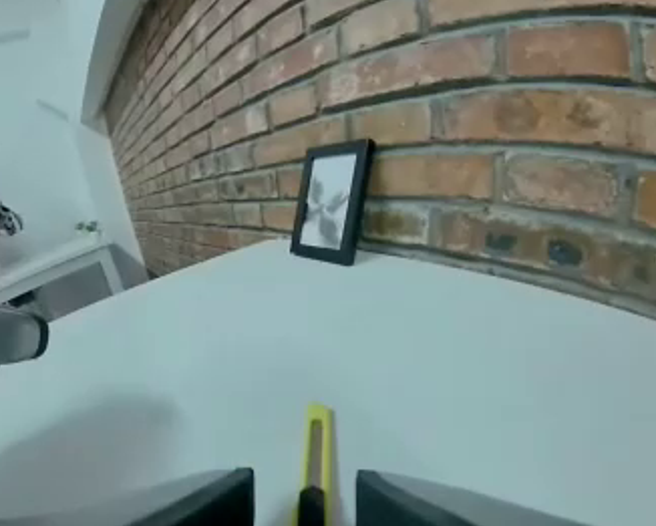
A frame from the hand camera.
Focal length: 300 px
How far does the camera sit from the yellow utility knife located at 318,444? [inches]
It's 5.4 in away.
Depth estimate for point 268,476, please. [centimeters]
Close to 12.2 cm.
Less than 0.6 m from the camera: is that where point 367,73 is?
Yep
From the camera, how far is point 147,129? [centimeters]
Depth: 96.2 cm.
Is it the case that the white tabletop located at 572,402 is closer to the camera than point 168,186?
Yep
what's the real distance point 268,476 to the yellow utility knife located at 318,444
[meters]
Around 0.031 m.
